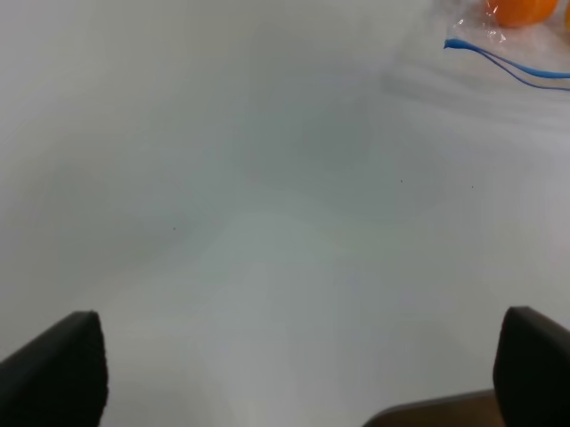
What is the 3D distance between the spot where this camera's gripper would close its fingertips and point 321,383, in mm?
304

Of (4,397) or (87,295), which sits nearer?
(4,397)

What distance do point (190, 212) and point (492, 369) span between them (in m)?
0.279

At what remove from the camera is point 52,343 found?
0.104 meters

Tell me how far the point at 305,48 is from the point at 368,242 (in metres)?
0.237

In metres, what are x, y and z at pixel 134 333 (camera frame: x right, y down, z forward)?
(-0.122, 0.091, 0.425)

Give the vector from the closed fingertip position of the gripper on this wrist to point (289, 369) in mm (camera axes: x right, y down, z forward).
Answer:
(-4, 87, 292)

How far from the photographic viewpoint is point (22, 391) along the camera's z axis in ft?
0.295

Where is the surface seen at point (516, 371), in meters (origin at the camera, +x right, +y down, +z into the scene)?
(0.047, 0.032, 0.114)

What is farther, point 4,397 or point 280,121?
point 280,121

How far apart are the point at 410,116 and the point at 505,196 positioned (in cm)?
12.0

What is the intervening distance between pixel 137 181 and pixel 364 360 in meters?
0.254

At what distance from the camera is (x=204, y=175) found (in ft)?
1.635

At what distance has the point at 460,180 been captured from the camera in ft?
1.654

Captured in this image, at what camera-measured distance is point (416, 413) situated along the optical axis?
1.318 feet

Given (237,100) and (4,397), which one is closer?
(4,397)

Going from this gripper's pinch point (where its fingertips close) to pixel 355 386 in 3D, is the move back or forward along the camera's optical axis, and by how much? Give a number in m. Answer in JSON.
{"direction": "forward", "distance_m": 0.287}

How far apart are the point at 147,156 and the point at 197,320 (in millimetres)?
169

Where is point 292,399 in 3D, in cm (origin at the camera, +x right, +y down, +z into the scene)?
(0.2, 13.6, 40.4)

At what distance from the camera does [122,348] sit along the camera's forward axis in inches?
16.50

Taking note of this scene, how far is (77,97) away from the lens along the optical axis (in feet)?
1.763

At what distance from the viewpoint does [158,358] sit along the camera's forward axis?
1.365 ft

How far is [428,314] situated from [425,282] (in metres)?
0.028

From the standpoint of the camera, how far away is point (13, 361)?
9.8 centimetres

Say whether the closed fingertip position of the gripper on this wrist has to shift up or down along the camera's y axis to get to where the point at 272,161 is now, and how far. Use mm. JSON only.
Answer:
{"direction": "up", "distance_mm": 82}
